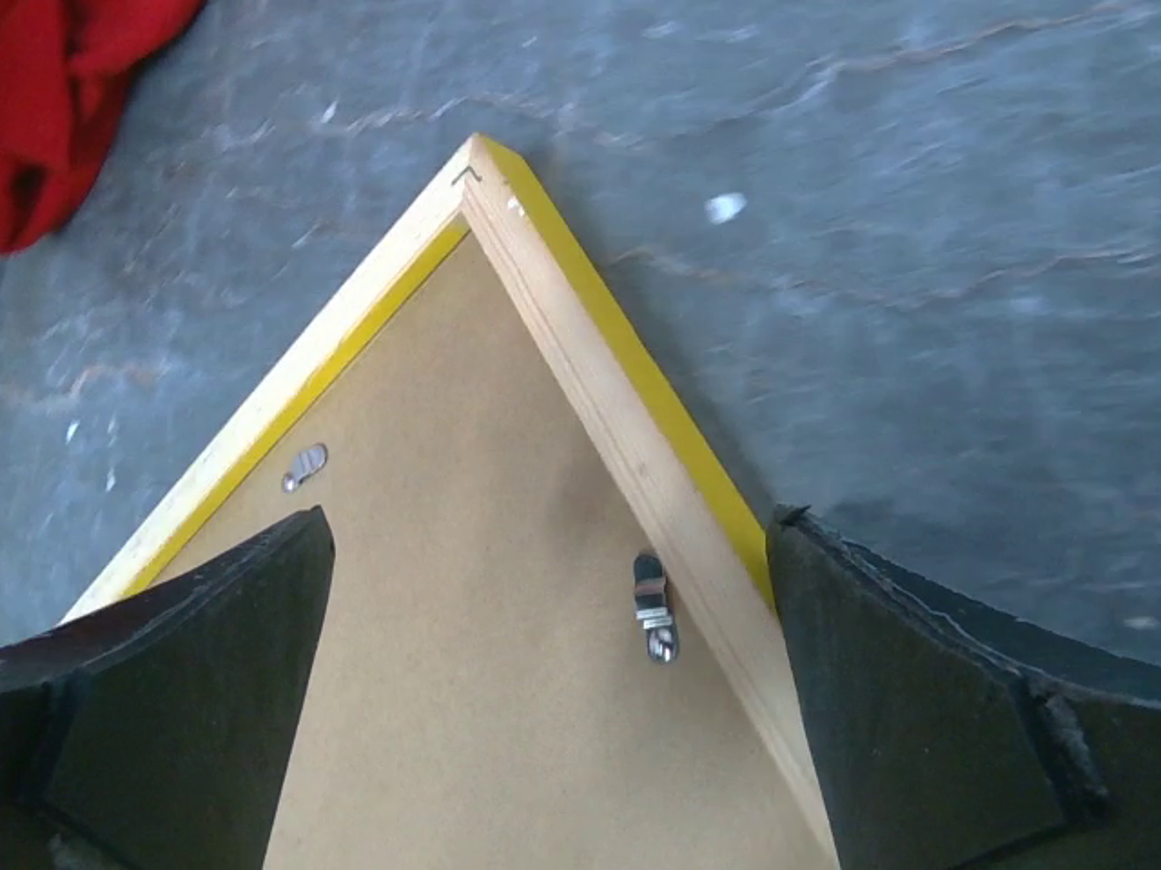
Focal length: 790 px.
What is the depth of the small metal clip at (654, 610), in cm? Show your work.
Real size ≈ 2.4 cm
Edges: (643, 553), (664, 661)
Apparent size = √((664 - 643)² + (661 - 553)²) = 110 px
Depth = focal length × real size / apparent size = 790 × 2.4 / 110 = 17.2 cm
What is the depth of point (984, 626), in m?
0.088
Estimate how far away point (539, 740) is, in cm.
19.2
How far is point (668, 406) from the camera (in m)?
0.174
